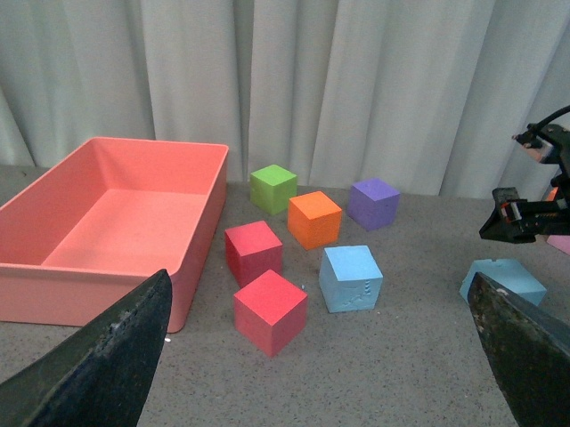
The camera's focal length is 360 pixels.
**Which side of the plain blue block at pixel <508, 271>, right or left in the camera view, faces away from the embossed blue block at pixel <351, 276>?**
Right

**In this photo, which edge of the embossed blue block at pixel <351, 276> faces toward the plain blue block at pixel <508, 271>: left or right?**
Right

